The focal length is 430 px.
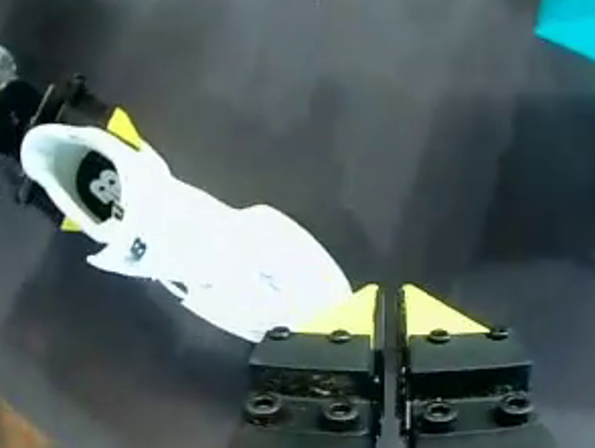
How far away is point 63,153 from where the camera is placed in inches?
12.98

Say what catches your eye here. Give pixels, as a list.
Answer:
- shoe (191, 230)

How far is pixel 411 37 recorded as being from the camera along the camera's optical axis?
35.5cm

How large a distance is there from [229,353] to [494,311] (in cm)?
24.4

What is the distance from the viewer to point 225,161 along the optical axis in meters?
0.386

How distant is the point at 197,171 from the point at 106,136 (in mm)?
96

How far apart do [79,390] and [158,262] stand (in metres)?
0.259

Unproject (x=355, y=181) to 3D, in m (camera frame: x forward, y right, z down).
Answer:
(0.367, 0.050, -0.037)

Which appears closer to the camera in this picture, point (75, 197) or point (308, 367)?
point (308, 367)

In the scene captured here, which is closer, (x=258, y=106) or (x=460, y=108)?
(x=460, y=108)

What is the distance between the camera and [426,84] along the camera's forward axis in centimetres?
35.4

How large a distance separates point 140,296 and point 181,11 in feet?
0.950

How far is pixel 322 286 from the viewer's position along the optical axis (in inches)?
13.24

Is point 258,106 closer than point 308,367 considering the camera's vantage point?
No

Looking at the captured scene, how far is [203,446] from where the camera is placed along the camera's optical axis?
1.303 ft

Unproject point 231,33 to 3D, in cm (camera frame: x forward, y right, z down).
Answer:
(38.5, -7.1, -18.1)

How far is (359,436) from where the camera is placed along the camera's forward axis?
0.236 feet

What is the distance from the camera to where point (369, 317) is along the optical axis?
0.342 feet
